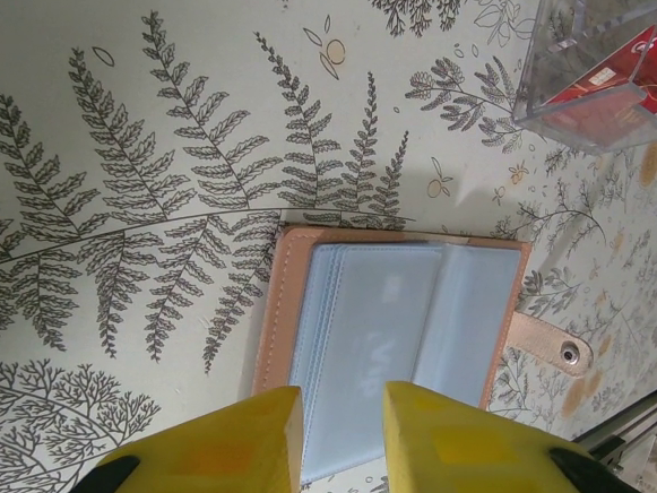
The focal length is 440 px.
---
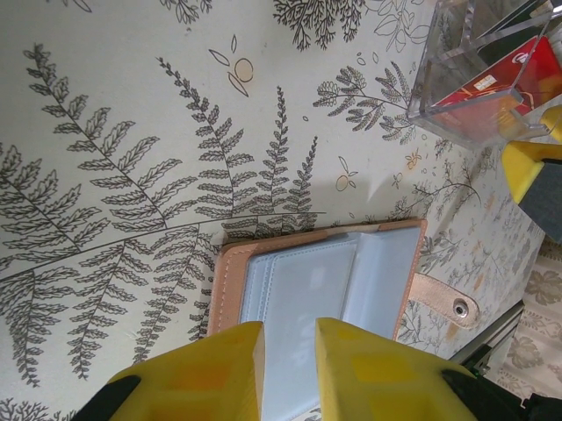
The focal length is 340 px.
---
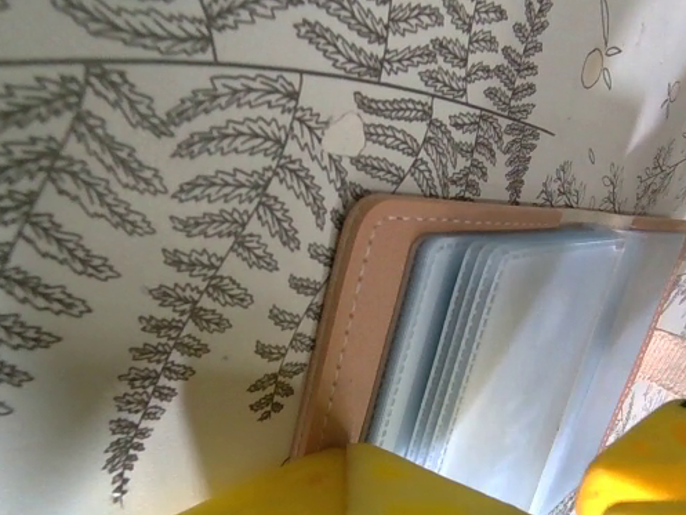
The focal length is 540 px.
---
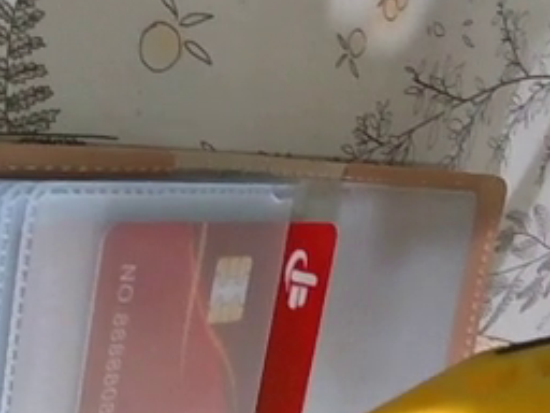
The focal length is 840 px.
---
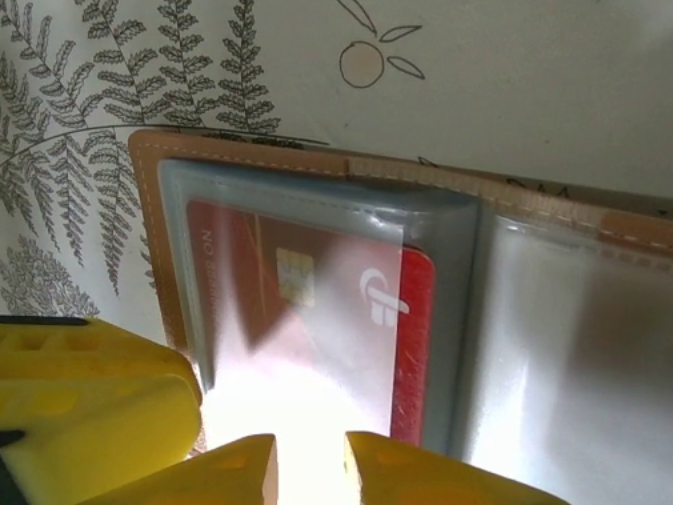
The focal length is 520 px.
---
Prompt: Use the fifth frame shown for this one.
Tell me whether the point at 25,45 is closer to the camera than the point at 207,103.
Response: nope

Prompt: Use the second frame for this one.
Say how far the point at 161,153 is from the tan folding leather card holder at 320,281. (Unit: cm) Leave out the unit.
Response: 9.1

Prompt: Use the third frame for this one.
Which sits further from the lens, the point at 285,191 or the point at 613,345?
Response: point at 613,345

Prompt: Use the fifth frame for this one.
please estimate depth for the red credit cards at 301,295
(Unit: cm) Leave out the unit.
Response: 9.8

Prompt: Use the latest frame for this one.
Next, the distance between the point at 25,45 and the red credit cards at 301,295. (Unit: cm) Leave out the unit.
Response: 11.1

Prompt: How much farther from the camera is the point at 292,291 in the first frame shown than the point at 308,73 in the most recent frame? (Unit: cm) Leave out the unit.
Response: 4.9

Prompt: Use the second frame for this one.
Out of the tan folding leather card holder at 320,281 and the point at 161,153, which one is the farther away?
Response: tan folding leather card holder at 320,281

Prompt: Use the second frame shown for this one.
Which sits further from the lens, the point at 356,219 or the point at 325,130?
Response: point at 356,219

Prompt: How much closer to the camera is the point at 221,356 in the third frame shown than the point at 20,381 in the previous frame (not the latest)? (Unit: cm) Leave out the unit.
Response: 3.8

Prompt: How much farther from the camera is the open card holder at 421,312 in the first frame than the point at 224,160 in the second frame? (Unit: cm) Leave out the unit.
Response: 6.8

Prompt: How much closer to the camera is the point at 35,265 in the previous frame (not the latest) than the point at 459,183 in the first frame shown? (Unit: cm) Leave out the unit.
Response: 9.0

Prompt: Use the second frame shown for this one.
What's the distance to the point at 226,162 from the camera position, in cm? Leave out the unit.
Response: 11.7

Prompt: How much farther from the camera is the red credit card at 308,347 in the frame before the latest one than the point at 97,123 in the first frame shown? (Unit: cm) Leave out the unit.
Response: 5.4

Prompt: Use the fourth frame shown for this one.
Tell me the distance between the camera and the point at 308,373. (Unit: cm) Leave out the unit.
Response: 16.1

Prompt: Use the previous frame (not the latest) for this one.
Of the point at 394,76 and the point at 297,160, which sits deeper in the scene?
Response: point at 394,76

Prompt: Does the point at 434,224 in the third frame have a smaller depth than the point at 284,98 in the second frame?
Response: yep

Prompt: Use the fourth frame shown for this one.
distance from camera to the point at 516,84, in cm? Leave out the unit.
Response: 22.8

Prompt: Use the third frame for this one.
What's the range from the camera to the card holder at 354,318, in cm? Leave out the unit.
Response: 8.2

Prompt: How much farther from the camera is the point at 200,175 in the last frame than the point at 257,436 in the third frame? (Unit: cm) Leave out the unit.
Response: 2.2

